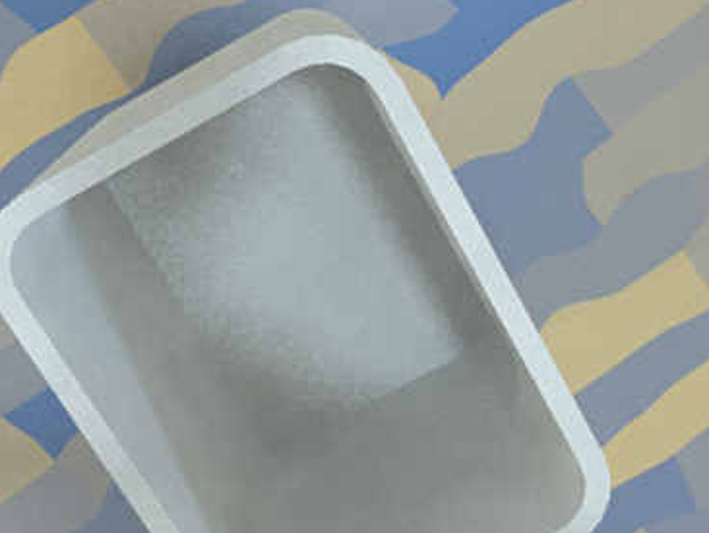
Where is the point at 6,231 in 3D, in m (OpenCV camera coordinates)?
(-0.058, -0.006, 0.161)

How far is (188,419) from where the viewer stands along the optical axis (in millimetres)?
216

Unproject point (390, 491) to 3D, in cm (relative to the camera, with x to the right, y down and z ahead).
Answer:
(0.8, 5.1, 22.6)

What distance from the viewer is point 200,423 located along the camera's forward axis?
0.731 ft

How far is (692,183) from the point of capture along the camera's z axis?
0.856 ft

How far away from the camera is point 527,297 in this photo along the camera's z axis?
0.27 metres

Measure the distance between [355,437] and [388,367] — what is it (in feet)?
0.07

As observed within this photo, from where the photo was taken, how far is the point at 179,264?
0.25m

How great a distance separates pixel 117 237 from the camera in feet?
0.76

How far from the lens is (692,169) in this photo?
260 millimetres

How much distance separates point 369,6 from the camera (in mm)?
241
